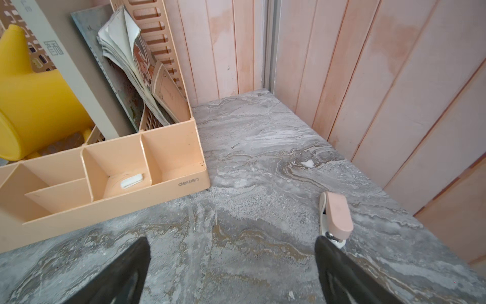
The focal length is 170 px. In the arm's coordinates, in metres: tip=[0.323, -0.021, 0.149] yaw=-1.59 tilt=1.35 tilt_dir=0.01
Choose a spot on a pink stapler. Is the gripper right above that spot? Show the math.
Pink stapler: pixel (335, 216)
Where the gripper would land: below the picture
Error right in the picture ≈ 0.116 m
Error up in the picture ≈ 0.076 m
Picture right, in the arm's axes = (cos(yaw), sin(yaw)) = (cos(-1.59), sin(-1.59)) = (-0.019, -1.000)
Picture up, in the arm's axes = (-sin(yaw), cos(yaw)) = (1.000, -0.019)
Move = error right × picture right + error up × picture up = 0.116 × (-0.019, -1.000) + 0.076 × (1.000, -0.019) = (0.074, -0.117) m
New position = tip + move = (0.323, -0.021) + (0.074, -0.117) = (0.397, -0.138) m
Distance to move = √(0.074² + (-0.117)²) = 0.138 m
Lined up (within 0.02 m)? 0.138 ≥ 0.02, so no
